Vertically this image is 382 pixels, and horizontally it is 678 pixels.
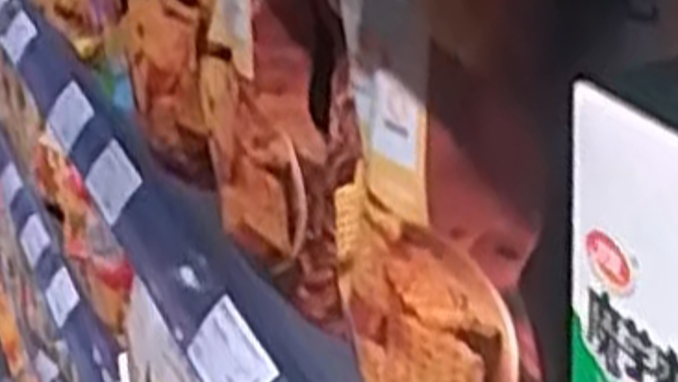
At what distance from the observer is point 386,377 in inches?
22.66

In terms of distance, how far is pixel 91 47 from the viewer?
3.764 ft

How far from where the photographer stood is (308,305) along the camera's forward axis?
0.74 m

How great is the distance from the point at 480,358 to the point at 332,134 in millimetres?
152

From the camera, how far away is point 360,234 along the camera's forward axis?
0.58 meters

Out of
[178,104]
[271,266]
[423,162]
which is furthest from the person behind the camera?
[178,104]

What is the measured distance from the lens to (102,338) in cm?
141.9

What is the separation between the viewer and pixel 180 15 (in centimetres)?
90.7

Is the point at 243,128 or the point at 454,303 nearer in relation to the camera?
the point at 454,303

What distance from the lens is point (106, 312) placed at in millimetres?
1380

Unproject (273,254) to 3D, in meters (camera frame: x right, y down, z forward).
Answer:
(-0.035, 0.034, 0.751)

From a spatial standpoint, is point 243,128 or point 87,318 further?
point 87,318

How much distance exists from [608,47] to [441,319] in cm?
13.0

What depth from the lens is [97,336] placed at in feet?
4.73

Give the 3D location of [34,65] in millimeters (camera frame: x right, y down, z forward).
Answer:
(-287, -118, 1331)

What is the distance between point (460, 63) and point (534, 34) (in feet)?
0.10

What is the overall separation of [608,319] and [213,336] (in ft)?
1.43

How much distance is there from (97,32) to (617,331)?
807 millimetres

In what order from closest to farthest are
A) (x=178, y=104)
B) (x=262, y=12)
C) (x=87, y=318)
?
(x=262, y=12), (x=178, y=104), (x=87, y=318)

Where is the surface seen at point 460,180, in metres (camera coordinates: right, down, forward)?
(0.043, -0.004, 0.506)

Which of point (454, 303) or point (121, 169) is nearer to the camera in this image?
point (454, 303)

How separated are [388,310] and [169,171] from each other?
0.41 m

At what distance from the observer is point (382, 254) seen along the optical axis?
1.808 ft
